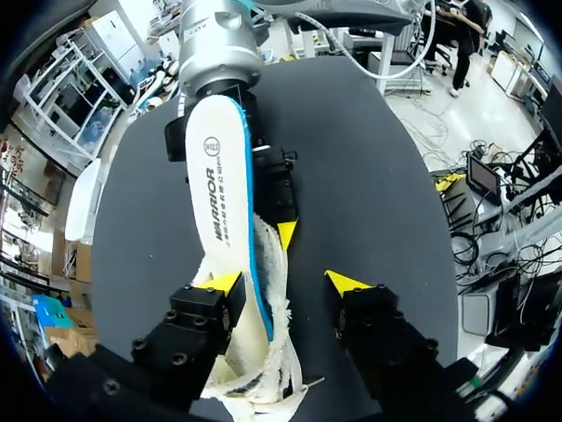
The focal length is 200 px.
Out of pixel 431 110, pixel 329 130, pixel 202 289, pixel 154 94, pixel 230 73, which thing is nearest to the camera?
pixel 202 289

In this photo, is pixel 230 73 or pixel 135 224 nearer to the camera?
pixel 230 73

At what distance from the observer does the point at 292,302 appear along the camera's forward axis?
0.20 m

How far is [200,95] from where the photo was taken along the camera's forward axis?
0.17 metres

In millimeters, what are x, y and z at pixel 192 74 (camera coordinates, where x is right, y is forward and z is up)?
(-90, 147, 135)

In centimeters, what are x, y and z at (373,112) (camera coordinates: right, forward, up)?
(15.3, 26.9, 16.1)

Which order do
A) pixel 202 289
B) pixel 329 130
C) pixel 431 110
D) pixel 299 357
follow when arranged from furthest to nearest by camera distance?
pixel 431 110 → pixel 329 130 → pixel 299 357 → pixel 202 289

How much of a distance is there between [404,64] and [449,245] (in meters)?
1.50

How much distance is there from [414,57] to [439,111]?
1.658ft

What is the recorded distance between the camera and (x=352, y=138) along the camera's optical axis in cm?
25.9

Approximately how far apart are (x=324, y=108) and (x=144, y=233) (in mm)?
373

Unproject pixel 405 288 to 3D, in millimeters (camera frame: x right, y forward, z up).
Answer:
(141, 180, -91)

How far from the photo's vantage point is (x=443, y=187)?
2.664 feet

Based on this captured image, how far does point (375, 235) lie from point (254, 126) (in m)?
0.18

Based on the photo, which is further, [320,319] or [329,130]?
[329,130]

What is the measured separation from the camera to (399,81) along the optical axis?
1051 millimetres

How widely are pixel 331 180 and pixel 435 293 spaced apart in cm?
20.0

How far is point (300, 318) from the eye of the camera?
0.19 meters

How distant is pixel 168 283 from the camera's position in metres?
0.24

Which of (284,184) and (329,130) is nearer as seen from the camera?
(284,184)

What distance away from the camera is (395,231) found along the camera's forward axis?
0.20m

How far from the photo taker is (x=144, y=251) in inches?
10.45

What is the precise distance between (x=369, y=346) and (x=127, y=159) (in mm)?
552
